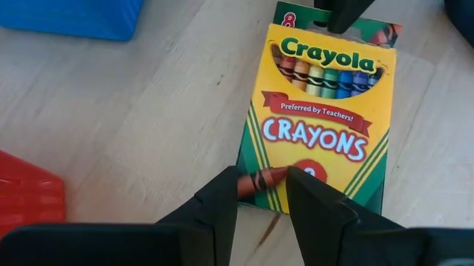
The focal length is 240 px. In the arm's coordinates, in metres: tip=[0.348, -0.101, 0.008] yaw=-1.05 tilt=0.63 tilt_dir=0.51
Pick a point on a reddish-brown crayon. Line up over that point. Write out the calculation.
Reddish-brown crayon: pixel (261, 179)
Where the gripper would land: (261, 177)
Gap right in the picture ≈ 0.000 m
Gap up in the picture ≈ -0.001 m
Picture right, in the arm's axes = (cos(yaw), sin(yaw)) = (cos(-1.05), sin(-1.05)) = (0.498, -0.867)
Picture up, in the arm's axes = (-sin(yaw), cos(yaw)) = (0.867, 0.498)
Move = gap right · picture right + gap up · picture up = 0.000 · (0.498, -0.867) + (-0.001) · (0.867, 0.498) = (-0.001, 0.000) m
Target = tip + move = (0.348, -0.101) + (-0.001, 0.000) = (0.347, -0.101) m
Length of the move = √((-0.001)² + 0.000²) = 0.001 m
Lined up to begin with (within 0.02 m)? 0.001 < 0.02, so yes
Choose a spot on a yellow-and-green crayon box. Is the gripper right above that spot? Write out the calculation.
Yellow-and-green crayon box: pixel (322, 119)
Where the gripper would land: (261, 177)
Gap right in the picture ≈ 0.031 m
Gap up in the picture ≈ 0.027 m
Picture right, in the arm's axes = (cos(yaw), sin(yaw)) = (cos(-1.05), sin(-1.05)) = (0.498, -0.867)
Picture up, in the arm's axes = (-sin(yaw), cos(yaw)) = (0.867, 0.498)
Move = gap right · picture right + gap up · picture up = 0.031 · (0.498, -0.867) + 0.027 · (0.867, 0.498) = (0.039, -0.013) m
Target = tip + move = (0.348, -0.101) + (0.039, -0.013) = (0.387, -0.114) m
Length of the move = √(0.039² + (-0.013)²) = 0.041 m
Lined up (within 0.02 m)? 0.041 ≥ 0.02, so no
